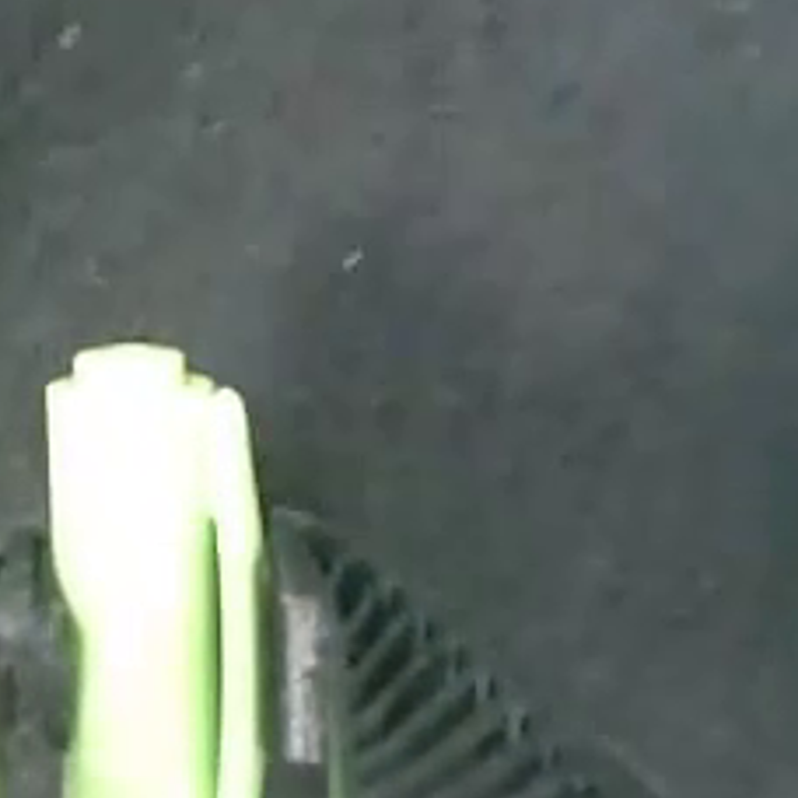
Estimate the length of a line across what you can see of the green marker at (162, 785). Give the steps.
Physical size ≈ 1.6 cm
Edges: (64, 787), (260, 784)
Apparent size = sqrt((260 - 64)^2 + (787 - 784)^2) = 196 px
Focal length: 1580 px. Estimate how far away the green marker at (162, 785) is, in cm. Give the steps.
Distance = focal length * physical size / apparent size = 1580 * 1.6 / 196 = 12.9 cm
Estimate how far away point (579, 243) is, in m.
0.148
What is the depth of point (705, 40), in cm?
14.3
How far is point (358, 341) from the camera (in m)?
0.149
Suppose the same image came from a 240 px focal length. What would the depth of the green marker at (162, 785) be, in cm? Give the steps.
Distance = focal length * physical size / apparent size = 240 * 1.6 / 196 = 2.0 cm
